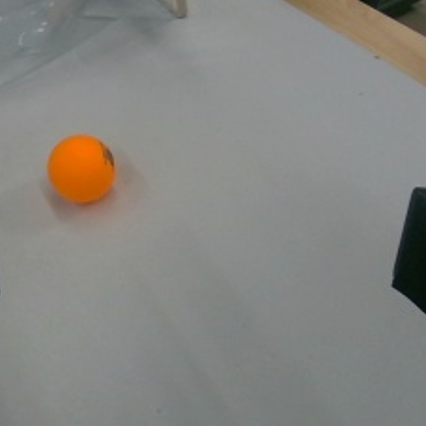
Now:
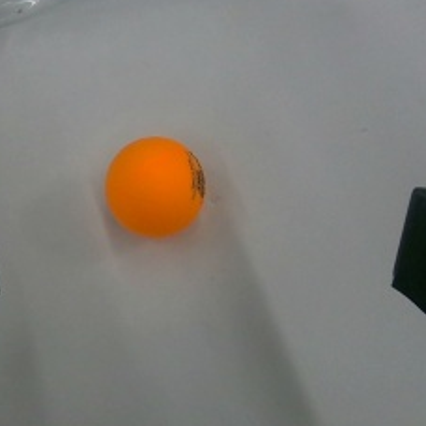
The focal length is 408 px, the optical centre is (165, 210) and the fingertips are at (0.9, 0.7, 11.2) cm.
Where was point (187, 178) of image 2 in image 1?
[100, 152]
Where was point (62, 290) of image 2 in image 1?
[24, 251]
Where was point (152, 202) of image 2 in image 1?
[79, 170]
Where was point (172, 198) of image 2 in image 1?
[92, 169]
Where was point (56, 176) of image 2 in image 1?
[13, 184]
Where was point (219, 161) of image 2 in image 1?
[126, 159]
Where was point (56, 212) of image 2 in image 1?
[15, 205]
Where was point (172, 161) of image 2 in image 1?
[89, 144]
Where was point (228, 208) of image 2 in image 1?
[137, 186]
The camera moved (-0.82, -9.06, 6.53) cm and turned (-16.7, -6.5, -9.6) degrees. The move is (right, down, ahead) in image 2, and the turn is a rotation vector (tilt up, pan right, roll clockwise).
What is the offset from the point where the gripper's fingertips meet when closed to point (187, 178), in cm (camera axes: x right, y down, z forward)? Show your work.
In image 1: (100, 152)
Lens distortion: small
With the camera's turn undone = (100, 152) rotated by (16.7, 6.5, 9.6) degrees = (165, 16)
Parallax in y = 16 - 178 = -162 px
Pixels from centre = 16 - 210 = -194 px
Depth = (focal length × move down - pixels from centre × move ahead) / parallax = (408 × (-9.06) - (-194) × 6.53) / (-162) = (-3696.48 - (-1266.82)) / (-162) = -2429.66 / (-162) = 15.0 cm
Right of the camera = (x - centre x) × depth / focal length = (187 - 165) × 15.0 / 408 = 0.8 cm
Down from the camera = (y - centre y) × depth / focal length = (178 - 210) × 15.0 / 408 = -1.2 cm
From the fingertips = (right, down, depth) - fingertips = (0.8, -1.2, 15.0) - (0.9, 0.7, 11.2) = (-0.1, -1.9, 3.8) cm
Between the fingers? no
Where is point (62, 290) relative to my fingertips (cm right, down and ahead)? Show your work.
In image 1: (24, 251)
Lens distortion: small
With the camera's turn undone = (24, 251) rotated by (16.7, 6.5, 9.6) degrees = (77, 112)
Parallax in y = 112 - 290 = -178 px
Pixels from centre = 112 - 210 = -98 px
Depth = (focal length × move down - pixels from centre × move ahead) / parallax = (408 × (-9.06) - (-98) × 6.53) / (-178) = (-3696.48 - (-639.94)) / (-178) = -3056.54 / (-178) = 17.2 cm
Right of the camera = (x - centre x) × depth / focal length = (62 - 165) × 17.2 / 408 = -4.3 cm
Down from the camera = (y - centre y) × depth / focal length = (290 - 210) × 17.2 / 408 = 3.4 cm
From the fingertips = (right, down, depth) - fingertips = (-4.3, 3.4, 17.2) - (0.9, 0.7, 11.2) = (-5.2, 2.7, 6.0) cm
Between the fingers? no
